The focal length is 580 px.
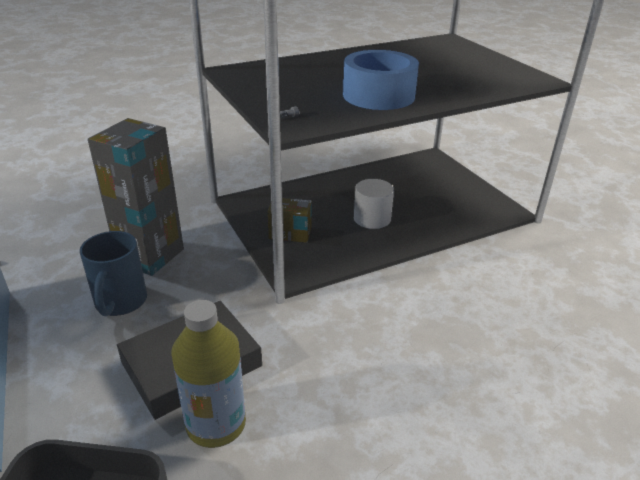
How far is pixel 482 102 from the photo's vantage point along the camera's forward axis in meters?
0.783

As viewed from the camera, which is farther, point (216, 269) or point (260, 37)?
point (260, 37)

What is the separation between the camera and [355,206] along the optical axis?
3.084 feet

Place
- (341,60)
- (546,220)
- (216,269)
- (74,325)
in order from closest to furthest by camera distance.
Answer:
1. (74,325)
2. (216,269)
3. (341,60)
4. (546,220)

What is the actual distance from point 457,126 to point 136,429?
95.5 cm

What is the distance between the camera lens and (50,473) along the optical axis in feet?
1.906

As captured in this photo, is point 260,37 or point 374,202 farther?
point 260,37

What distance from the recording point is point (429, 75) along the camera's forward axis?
86.8 cm

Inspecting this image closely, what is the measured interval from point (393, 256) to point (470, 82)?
0.919ft

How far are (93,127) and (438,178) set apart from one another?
75.1cm

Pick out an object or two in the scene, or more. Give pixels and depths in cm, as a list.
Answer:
- mug [114,274]: 73.7 cm

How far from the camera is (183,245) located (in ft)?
2.935

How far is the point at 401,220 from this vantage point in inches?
37.81

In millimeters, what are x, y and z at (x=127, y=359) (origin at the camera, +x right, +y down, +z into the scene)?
(-223, 138, 667)

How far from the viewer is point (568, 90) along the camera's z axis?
842 mm

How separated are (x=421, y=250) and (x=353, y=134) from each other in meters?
0.261

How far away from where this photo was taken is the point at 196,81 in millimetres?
1500

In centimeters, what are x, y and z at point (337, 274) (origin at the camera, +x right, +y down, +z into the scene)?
(2.5, 5.0, 84.1)
